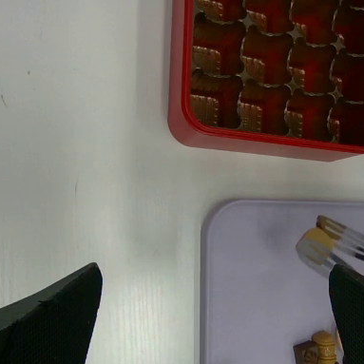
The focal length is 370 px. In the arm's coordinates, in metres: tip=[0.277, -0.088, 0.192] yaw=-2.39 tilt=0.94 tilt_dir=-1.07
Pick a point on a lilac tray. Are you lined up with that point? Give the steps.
Lilac tray: at (251, 286)
Spot straight below the gripper: (148, 255)
Offset right in the image: about 0.094 m
Offset up in the image: about -0.031 m
Image right, in the arm's axes = (cos(yaw), sin(yaw)) = (cos(-2.39), sin(-2.39)) = (-0.731, -0.683)
Image up, in the arm's axes = (-sin(yaw), cos(yaw)) = (0.683, -0.731)
Move = offset right * image right + offset up * image up = 0.094 * (-0.731, -0.683) + (-0.031) * (0.683, -0.731) = (-0.090, -0.042) m
Target = tip + move = (0.277, -0.088) + (-0.090, -0.042) = (0.187, -0.130) m
Distance to move = sqrt((-0.090)^2 + (-0.042)^2) = 0.099 m
Lined up (within 0.02 m)? 0.099 >= 0.02, so no
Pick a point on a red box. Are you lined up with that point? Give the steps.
Red box: at (270, 145)
Spot straight below the gripper: (148, 255)
Offset right in the image: about 0.091 m
Offset up in the image: about 0.090 m
Image right, in the arm's axes = (cos(yaw), sin(yaw)) = (cos(-2.39), sin(-2.39)) = (-0.731, -0.683)
Image up, in the arm's axes = (-sin(yaw), cos(yaw)) = (0.683, -0.731)
Move = offset right * image right + offset up * image up = 0.091 * (-0.731, -0.683) + 0.090 * (0.683, -0.731) = (-0.005, -0.128) m
Target = tip + move = (0.277, -0.088) + (-0.005, -0.128) = (0.272, -0.216) m
Distance to move = sqrt((-0.005)^2 + (-0.128)^2) = 0.128 m
Lined up (within 0.02 m)? 0.128 >= 0.02, so no
